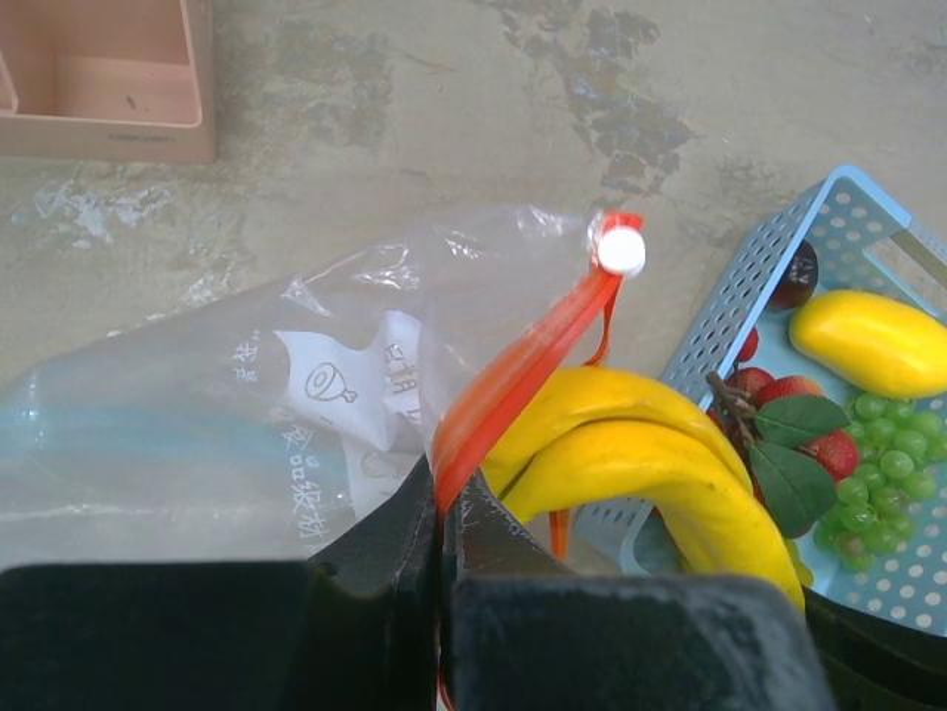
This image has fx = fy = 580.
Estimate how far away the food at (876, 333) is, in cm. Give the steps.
True size ≈ 6.3 cm
Edge pixels: (857, 386), (889, 298)
Apparent size = √((889 - 857)² + (386 - 298)²) = 94 px
Depth = focal length · true size / apparent size = 580 · 6.3 / 94 = 38.9 cm
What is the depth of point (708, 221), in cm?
42.5
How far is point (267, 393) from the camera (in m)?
0.32
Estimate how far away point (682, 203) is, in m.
0.42
